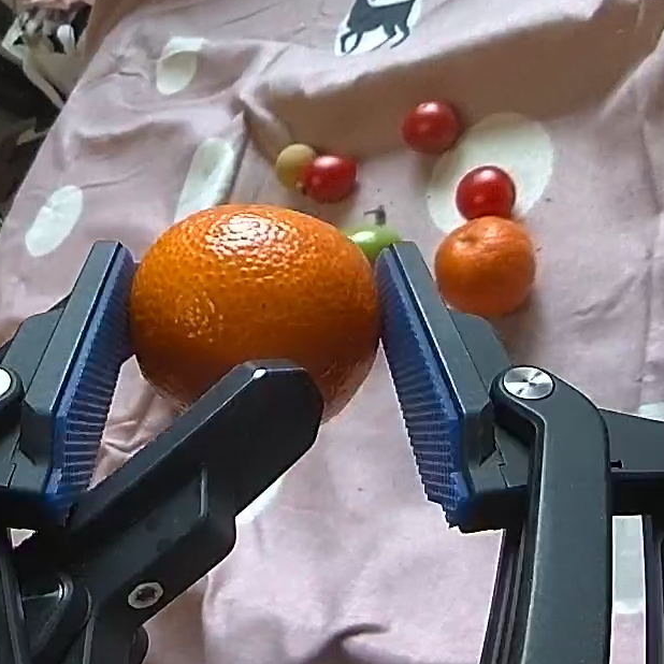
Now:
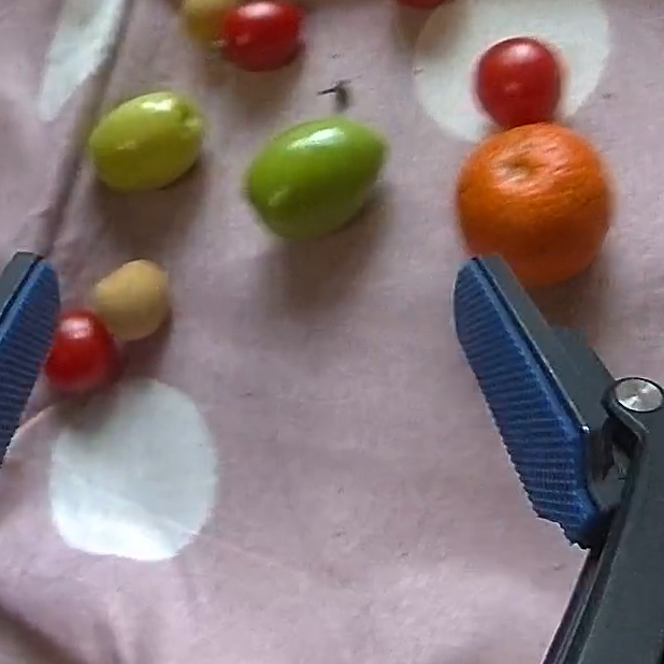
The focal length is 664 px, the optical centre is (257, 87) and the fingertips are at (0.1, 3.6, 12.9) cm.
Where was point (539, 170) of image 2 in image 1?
[478, 240]
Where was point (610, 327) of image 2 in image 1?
[539, 347]
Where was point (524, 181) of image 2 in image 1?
[468, 248]
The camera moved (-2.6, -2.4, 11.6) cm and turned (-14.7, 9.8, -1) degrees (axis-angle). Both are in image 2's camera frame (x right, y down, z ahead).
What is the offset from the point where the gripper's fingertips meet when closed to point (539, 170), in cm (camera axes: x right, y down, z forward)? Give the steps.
In image 1: (478, 240)
Lens distortion: noticeable, but triangulation still works here
Corrected for the turn = (478, 240) rotated by (14.7, -9.8, 1) degrees = (352, 67)
Parallax in x = 352 − 539 = -187 px
Pixels from centre = 352 − 257 = 95 px
Depth = (focal length × move right − pixels from centre × move ahead) / parallax = (664 × (-2.6) − 95 × 11.6) / (-187) = (-1726.4 − 1102) / (-187) = -2828.4 / (-187) = 15.1 cm
Right of the camera ≈ 6.9 cm
Down from the camera ≈ 2.0 cm
Offset = (right, down, depth) − fingertips = (6.9, 2.0, 15.1) − (0.1, 3.6, 12.9) = (6.8, -1.6, 2.2) cm
If I closed now, would that point be between the fingertips? no
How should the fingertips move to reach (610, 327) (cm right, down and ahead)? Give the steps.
In image 1: (539, 347)
Lens distortion: noticeable, but triangulation still works here
Corrected for the turn = (539, 347) rotated by (14.7, -9.8, 1) degrees = (397, 160)
Parallax in x = 397 − 610 = -213 px
Pixels from centre = 397 − 257 = 140 px
Depth = (focal length × move right − pixels from centre × move ahead) / parallax = (664 × (-2.6) − 140 × 11.6) / (-213) = (-1726.4 − 1624) / (-213) = -3350.4 / (-213) = 15.7 cm
Right of the camera ≈ 9.8 cm
Down from the camera ≈ 6.7 cm
Offset = (right, down, depth) − fingertips = (9.8, 6.7, 15.7) − (0.1, 3.6, 12.9) = (9.7, 3.1, 2.8) cm
If I closed now, would that point be between the fingertips? no
